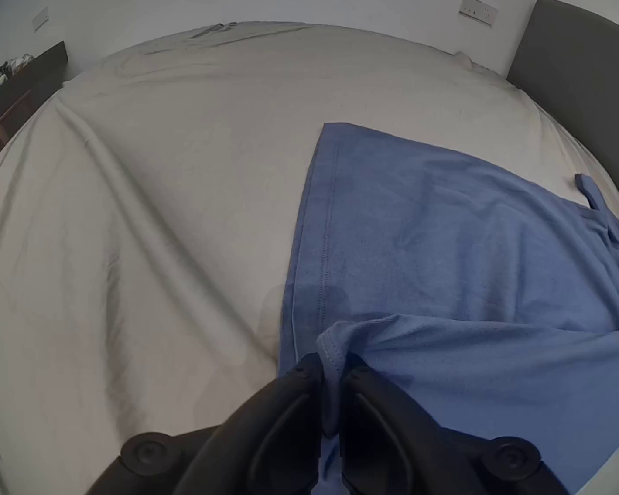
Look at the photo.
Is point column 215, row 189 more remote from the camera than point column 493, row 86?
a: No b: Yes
a
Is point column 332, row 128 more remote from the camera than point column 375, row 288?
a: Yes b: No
a
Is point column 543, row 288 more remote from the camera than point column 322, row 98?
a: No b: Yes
a
